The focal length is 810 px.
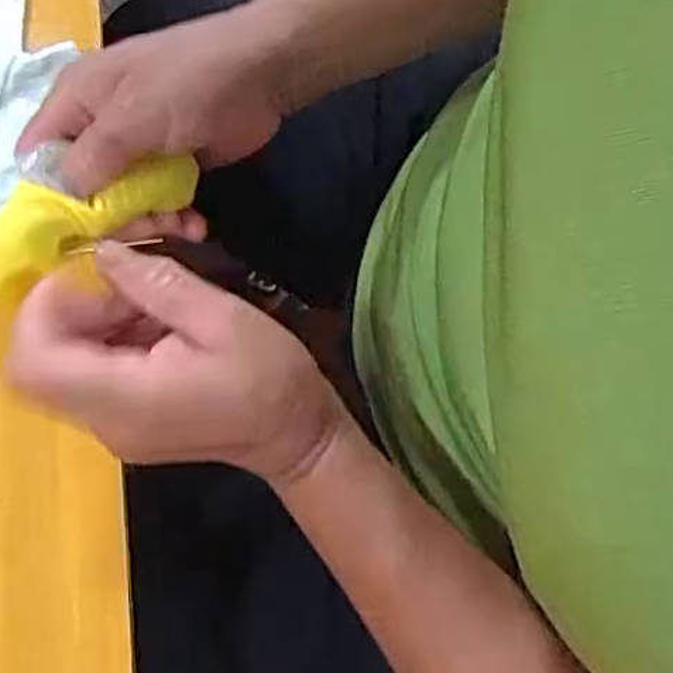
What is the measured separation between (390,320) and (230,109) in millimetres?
134

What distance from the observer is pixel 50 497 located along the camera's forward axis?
366mm

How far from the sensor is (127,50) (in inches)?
12.18

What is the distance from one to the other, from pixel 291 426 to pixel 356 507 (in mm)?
44

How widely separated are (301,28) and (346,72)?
0.034 meters

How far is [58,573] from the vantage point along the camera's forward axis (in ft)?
1.184

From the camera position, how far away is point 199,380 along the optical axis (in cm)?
28.3

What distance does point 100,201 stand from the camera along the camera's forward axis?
31.0cm

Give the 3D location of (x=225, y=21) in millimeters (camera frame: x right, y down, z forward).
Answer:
(-45, -127, 313)

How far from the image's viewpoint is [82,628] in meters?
0.359

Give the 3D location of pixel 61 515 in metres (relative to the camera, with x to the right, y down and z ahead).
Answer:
(-0.126, 0.081, 0.367)

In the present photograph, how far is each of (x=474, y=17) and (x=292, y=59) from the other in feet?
0.291

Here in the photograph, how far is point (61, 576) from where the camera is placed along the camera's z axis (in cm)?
36.1

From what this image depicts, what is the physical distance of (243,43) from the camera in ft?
1.014

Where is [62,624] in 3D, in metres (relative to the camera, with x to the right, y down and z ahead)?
(-0.121, 0.125, 0.356)

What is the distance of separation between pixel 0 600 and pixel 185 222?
0.597 ft

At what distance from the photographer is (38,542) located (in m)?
0.361

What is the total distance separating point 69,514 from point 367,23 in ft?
0.836
